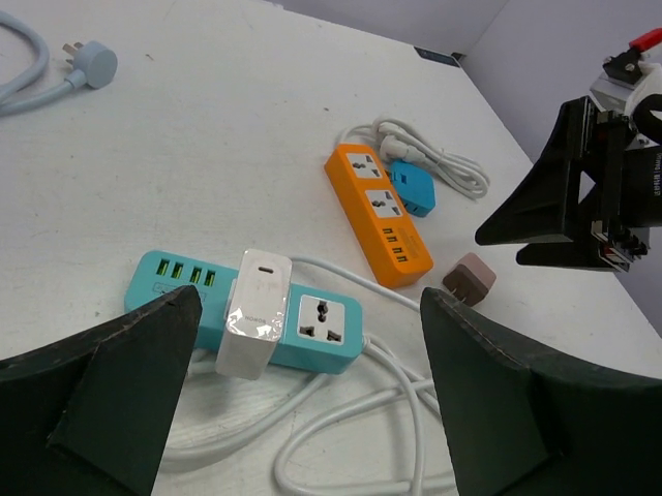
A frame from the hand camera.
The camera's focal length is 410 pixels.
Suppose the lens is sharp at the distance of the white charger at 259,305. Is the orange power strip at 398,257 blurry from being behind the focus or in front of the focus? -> behind the focus
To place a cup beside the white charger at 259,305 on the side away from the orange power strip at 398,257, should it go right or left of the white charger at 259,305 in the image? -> left
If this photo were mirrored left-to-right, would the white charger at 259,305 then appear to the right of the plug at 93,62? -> no
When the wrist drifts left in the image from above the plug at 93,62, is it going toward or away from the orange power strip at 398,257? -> away from
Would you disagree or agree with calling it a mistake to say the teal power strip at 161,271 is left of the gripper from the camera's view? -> disagree
